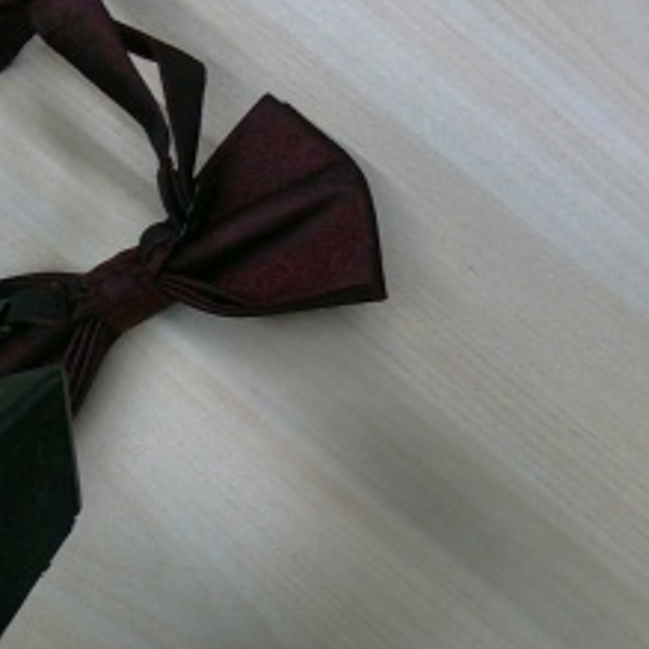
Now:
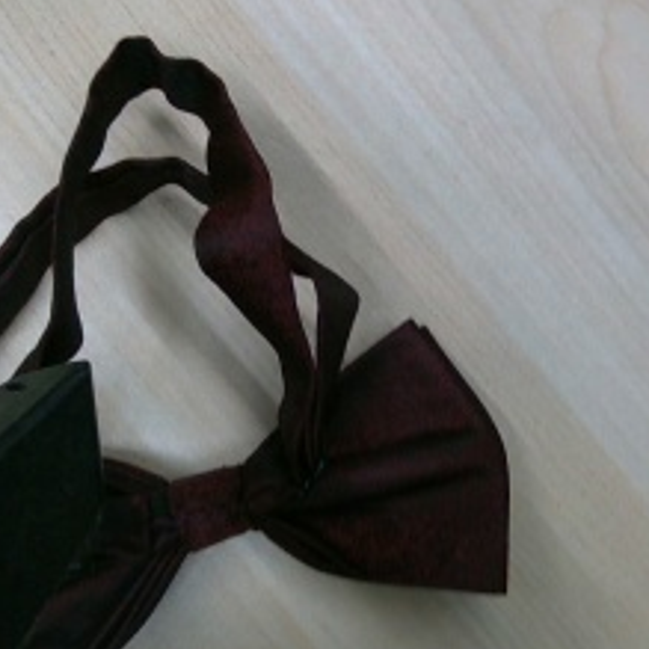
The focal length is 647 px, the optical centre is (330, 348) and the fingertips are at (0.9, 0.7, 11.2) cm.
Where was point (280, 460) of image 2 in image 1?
[166, 224]
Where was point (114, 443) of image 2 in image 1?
[40, 265]
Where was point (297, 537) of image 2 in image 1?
[193, 287]
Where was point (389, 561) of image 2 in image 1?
[278, 291]
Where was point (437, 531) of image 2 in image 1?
[313, 256]
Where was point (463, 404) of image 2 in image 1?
[323, 149]
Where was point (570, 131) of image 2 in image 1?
out of view
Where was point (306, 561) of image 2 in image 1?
[210, 311]
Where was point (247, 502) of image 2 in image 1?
[144, 264]
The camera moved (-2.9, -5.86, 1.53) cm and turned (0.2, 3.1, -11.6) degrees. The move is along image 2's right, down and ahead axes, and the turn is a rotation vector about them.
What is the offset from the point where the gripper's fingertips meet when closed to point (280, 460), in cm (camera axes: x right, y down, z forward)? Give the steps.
Same point in image 1: (166, 224)
Lens distortion: small
Corrected for the turn = (166, 224) rotated by (-0.2, -3.1, 11.6) degrees = (157, 190)
Parallax in y = 190 - 460 = -270 px
Pixels from centre = 190 - 348 = -158 px
Depth = (focal length * move down - pixels from centre * move ahead) / parallax = (647 * (-5.86) - (-158) * 1.53) / (-270) = (-3791.42 - (-241.74)) / (-270) = -3549.68 / (-270) = 13.1 cm
Right of the camera = (x - centre x) * depth / focal length = (280 - 330) * 13.1 / 647 = -1.0 cm
Down from the camera = (y - centre y) * depth / focal length = (460 - 348) * 13.1 / 647 = 2.3 cm
From the fingertips = (right, down, depth) - fingertips = (-1.0, 2.3, 13.1) - (0.9, 0.7, 11.2) = (-1.9, 1.6, 1.9) cm
Would the fingertips close on that exact spot? no
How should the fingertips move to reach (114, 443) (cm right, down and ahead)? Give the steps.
Same point in image 1: (40, 265)
Lens distortion: small
Corrected for the turn = (40, 265) rotated by (-0.2, -3.1, 11.6) degrees = (21, 204)
Parallax in y = 204 - 443 = -239 px
Pixels from centre = 204 - 348 = -144 px
Depth = (focal length * move down - pixels from centre * move ahead) / parallax = (647 * (-5.86) - (-144) * 1.53) / (-239) = (-3791.42 - (-220.32)) / (-239) = -3571.1 / (-239) = 14.9 cm
Right of the camera = (x - centre x) * depth / focal length = (114 - 330) * 14.9 / 647 = -5.0 cm
Down from the camera = (y - centre y) * depth / focal length = (443 - 348) * 14.9 / 647 = 2.2 cm
From the fingertips = (right, down, depth) - fingertips = (-5.0, 2.2, 14.9) - (0.9, 0.7, 11.2) = (-5.9, 1.5, 3.7) cm
Would the fingertips close on that exact spot? no
